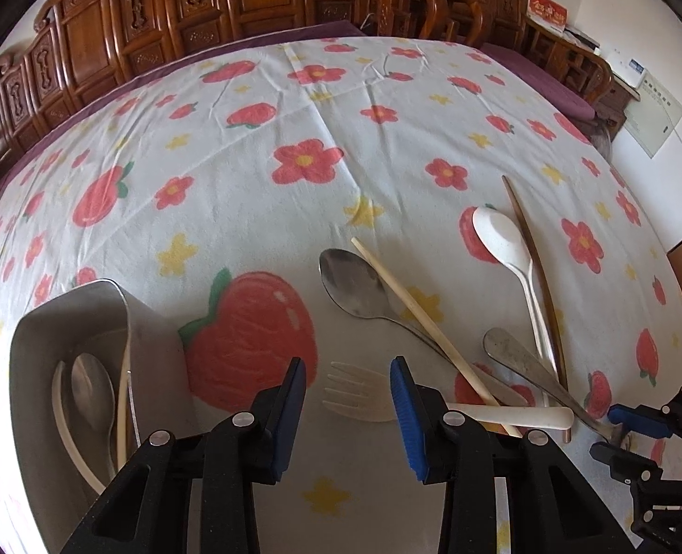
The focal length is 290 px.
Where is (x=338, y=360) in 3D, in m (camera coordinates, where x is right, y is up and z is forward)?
(-0.001, -0.041, 0.139)

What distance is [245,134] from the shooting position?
223 millimetres

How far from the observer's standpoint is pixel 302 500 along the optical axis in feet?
0.347

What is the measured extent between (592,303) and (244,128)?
328 millimetres

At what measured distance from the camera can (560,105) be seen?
0.570 metres

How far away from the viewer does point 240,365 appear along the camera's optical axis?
0.136 meters

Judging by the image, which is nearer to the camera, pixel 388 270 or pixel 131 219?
pixel 388 270

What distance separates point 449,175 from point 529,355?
5.65 inches

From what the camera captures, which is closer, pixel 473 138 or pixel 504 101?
pixel 473 138

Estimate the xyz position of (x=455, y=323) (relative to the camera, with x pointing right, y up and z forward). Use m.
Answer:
(0.064, -0.025, 0.149)

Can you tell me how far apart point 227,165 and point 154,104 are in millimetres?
233

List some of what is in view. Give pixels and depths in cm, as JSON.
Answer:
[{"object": "grey metal holder", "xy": [150, 344], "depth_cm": 10.2}, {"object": "cream plastic fork", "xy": [363, 395], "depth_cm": 13.1}]

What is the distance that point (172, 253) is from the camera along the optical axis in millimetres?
167

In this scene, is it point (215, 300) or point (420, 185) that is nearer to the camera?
point (215, 300)

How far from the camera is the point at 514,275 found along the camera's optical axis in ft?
0.536

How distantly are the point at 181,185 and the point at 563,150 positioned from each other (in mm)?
411

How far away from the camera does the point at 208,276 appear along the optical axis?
15.9cm

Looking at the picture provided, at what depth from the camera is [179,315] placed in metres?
0.148
